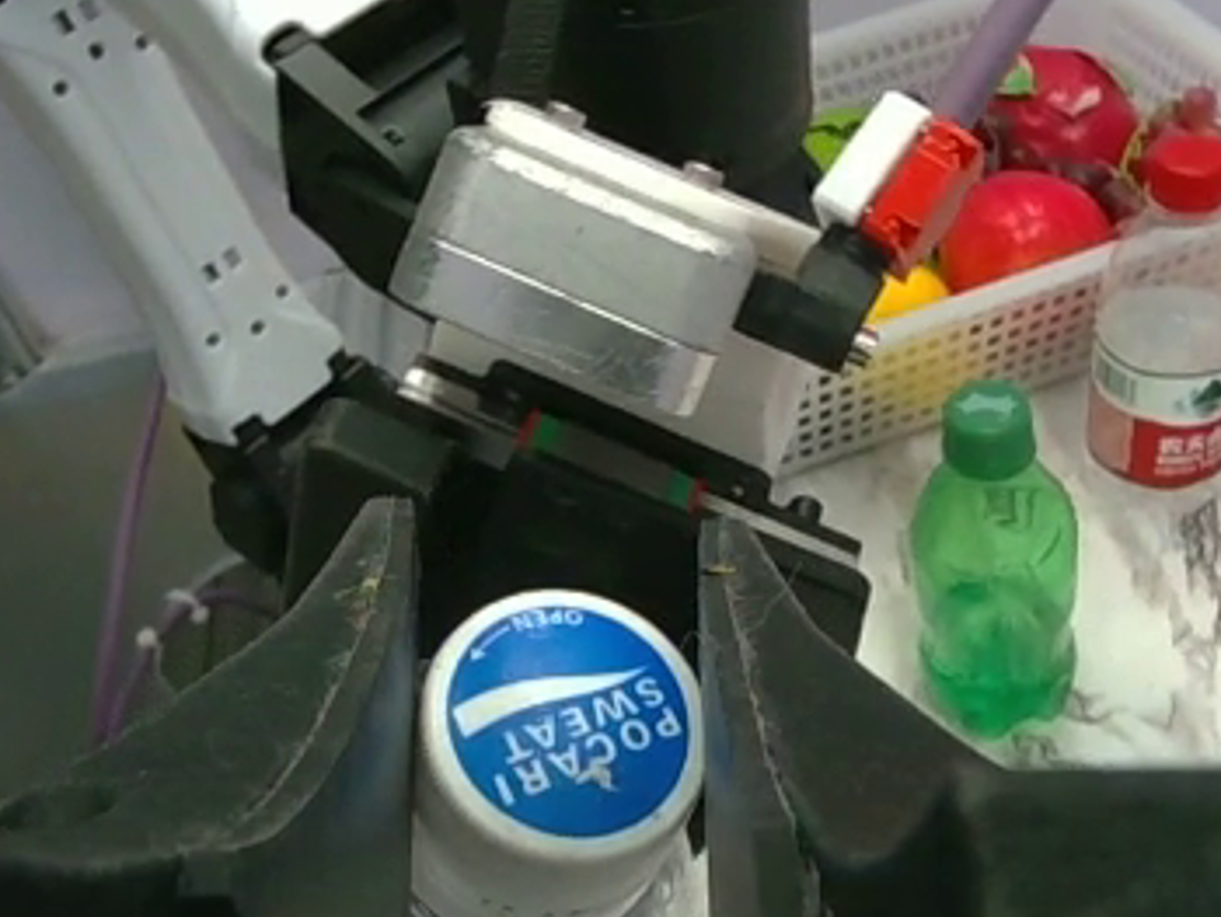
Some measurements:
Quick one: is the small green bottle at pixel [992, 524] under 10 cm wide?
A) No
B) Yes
B
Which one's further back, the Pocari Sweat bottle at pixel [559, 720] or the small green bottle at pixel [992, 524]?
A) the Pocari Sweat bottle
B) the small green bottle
B
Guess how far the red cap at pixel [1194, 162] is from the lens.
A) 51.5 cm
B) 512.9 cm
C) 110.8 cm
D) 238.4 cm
A
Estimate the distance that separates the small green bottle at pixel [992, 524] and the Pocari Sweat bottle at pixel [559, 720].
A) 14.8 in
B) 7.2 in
A
